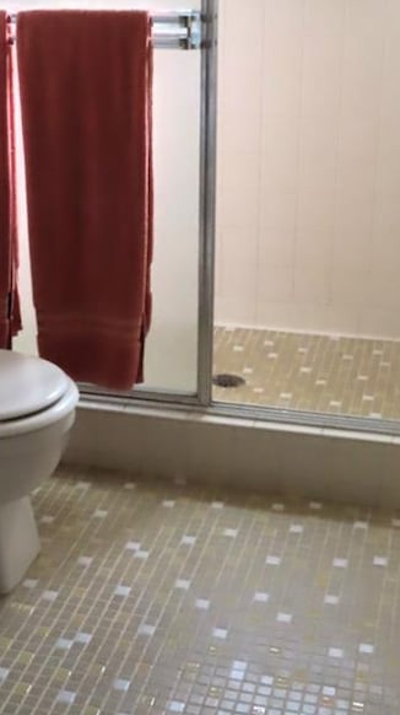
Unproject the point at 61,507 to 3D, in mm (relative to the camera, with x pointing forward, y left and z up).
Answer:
(2557, 315, -343)

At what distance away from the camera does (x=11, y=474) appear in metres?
2.07

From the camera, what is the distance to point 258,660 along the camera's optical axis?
206 centimetres

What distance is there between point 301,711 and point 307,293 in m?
1.70

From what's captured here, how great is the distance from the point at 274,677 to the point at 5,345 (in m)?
1.04

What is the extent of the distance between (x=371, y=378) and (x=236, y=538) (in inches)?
32.3

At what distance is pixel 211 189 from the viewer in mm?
2517

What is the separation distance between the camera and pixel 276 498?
2634 mm

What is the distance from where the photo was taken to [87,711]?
1.92 m

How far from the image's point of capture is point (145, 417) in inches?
105

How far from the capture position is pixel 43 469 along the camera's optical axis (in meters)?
2.14

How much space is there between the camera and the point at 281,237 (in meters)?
3.38

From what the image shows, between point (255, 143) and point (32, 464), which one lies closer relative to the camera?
point (32, 464)

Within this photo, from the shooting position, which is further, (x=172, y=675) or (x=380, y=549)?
(x=380, y=549)

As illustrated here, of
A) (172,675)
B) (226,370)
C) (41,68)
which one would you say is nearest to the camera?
(172,675)

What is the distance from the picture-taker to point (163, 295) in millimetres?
2630

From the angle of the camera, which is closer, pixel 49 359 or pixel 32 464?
pixel 32 464

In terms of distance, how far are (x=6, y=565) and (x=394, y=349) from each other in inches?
59.3

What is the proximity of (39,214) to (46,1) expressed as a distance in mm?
460

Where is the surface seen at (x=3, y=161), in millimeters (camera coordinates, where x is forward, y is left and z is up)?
(2487, 439, 437)

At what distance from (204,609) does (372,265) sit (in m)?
1.46

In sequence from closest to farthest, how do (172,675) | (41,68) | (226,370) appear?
1. (172,675)
2. (41,68)
3. (226,370)

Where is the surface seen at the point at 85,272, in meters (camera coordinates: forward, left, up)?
(2.54, 0.26, 0.19)
